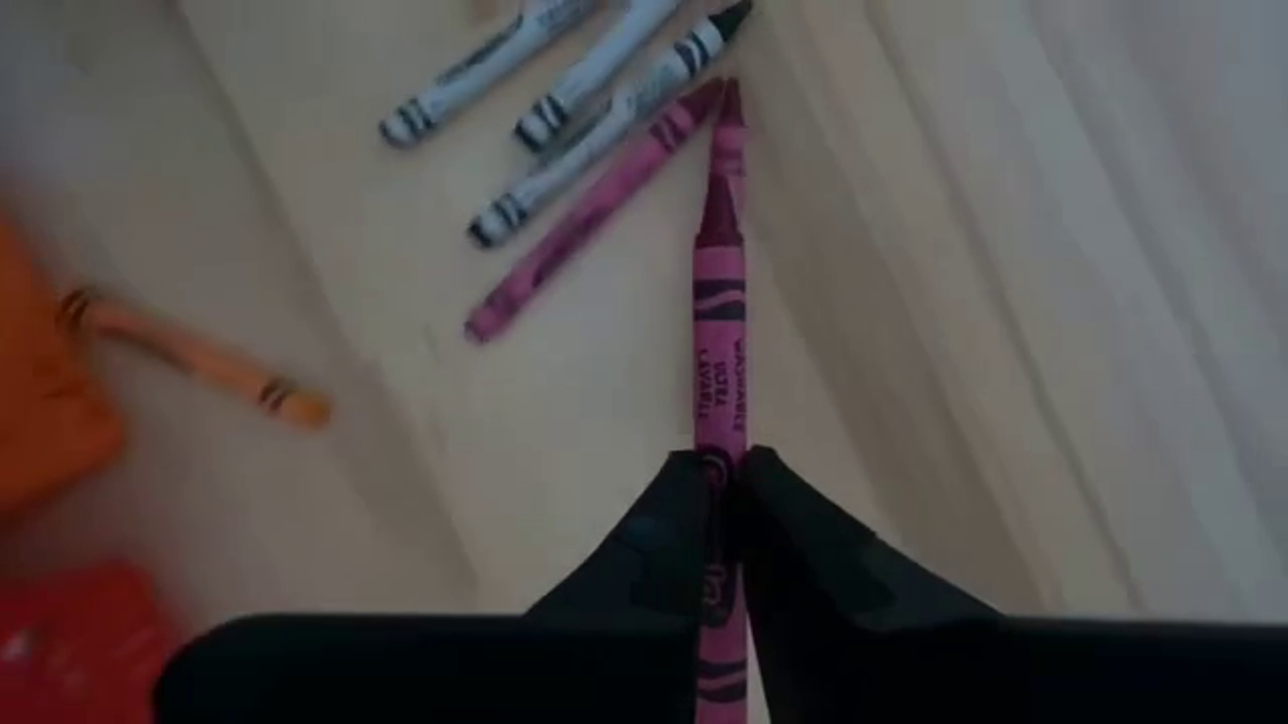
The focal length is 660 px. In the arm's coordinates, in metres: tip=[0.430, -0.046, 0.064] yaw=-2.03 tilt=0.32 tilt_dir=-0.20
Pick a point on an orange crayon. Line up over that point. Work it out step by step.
Orange crayon: pixel (91, 312)
Spot straight below the gripper: (713, 423)
Offset right in the picture ≈ -0.170 m
Offset up in the picture ≈ 0.028 m
Picture right, in the arm's axes = (cos(yaw), sin(yaw)) = (cos(-2.03), sin(-2.03)) = (-0.443, -0.896)
Picture up, in the arm's axes = (-sin(yaw), cos(yaw)) = (0.896, -0.443)
Move = offset right × picture right + offset up × picture up = -0.170 × (-0.443, -0.896) + 0.028 × (0.896, -0.443) = (0.100, 0.140) m
Target = tip + move = (0.430, -0.046) + (0.100, 0.140) = (0.530, 0.094) m
Length of the move = √(0.100² + 0.140²) = 0.172 m
Lined up already (within 0.02 m)? 0.172 ≥ 0.02, so no
